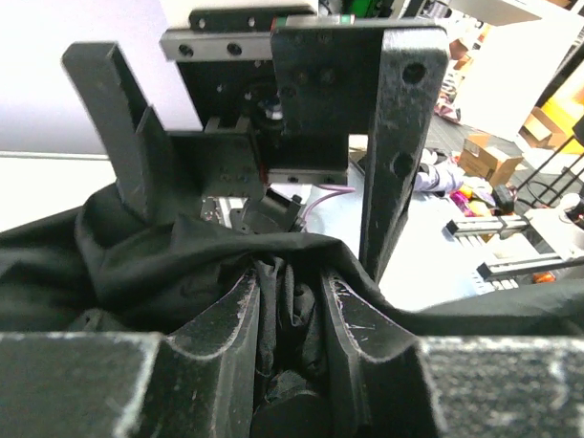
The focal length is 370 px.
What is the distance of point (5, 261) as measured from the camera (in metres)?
0.148

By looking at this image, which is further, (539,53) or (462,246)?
(539,53)

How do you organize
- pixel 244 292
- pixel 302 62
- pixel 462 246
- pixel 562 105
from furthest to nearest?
1. pixel 562 105
2. pixel 462 246
3. pixel 302 62
4. pixel 244 292

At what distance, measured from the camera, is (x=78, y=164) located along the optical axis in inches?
25.89

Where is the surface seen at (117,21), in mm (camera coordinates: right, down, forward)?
(-275, -311, 592)

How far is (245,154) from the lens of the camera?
0.622 ft

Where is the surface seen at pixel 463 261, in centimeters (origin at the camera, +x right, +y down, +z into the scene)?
(36.5, 9.1, 78.5)

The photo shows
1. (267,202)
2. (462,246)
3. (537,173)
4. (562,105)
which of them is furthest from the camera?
(562,105)

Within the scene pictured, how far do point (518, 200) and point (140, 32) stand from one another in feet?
9.578

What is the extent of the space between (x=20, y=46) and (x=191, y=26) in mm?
601

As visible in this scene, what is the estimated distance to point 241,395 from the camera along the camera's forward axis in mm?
81

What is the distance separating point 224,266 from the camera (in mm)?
135

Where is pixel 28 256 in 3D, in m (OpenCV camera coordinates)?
(-0.107, 0.015, 0.153)

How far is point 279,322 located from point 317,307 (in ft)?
0.045

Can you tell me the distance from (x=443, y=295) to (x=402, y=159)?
2.060 feet

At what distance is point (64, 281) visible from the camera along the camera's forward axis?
0.154m

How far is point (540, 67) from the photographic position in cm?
333.2

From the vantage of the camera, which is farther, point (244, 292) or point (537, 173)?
point (537, 173)

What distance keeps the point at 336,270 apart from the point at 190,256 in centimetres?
5.3

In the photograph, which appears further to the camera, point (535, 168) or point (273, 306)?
point (535, 168)

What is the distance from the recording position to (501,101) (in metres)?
3.504

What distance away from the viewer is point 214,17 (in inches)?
5.79

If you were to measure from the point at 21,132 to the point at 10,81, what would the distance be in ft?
0.314
